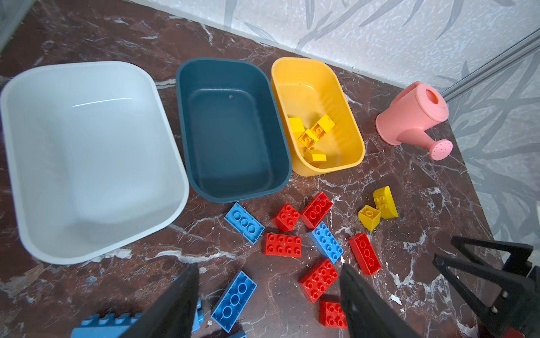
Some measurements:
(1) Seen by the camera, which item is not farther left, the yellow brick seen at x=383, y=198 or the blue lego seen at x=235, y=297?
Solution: the yellow brick
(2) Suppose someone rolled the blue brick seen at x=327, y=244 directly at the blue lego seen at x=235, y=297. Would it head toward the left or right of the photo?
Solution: left
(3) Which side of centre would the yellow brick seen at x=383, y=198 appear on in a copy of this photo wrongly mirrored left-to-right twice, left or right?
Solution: right
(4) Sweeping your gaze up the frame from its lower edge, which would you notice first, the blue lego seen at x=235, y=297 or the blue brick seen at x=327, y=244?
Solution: the blue lego
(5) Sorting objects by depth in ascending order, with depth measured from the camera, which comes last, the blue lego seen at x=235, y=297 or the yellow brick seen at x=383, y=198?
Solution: the yellow brick
